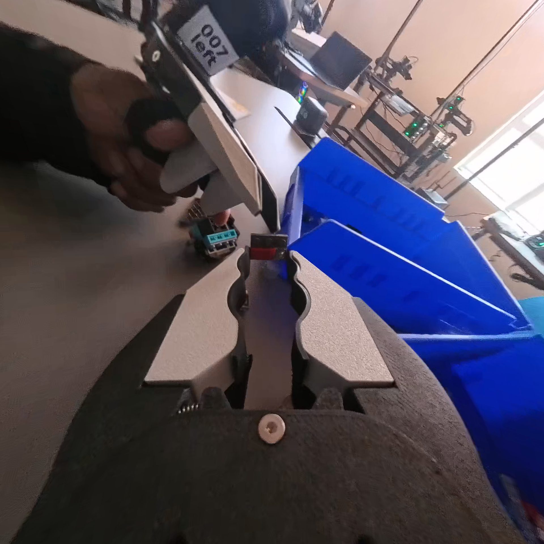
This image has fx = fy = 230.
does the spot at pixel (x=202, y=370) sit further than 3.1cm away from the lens Yes
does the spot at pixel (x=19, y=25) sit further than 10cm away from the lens Yes
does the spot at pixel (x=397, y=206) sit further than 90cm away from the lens No
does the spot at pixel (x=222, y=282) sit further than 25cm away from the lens No
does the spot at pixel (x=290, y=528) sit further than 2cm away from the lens Yes
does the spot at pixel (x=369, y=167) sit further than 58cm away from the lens No
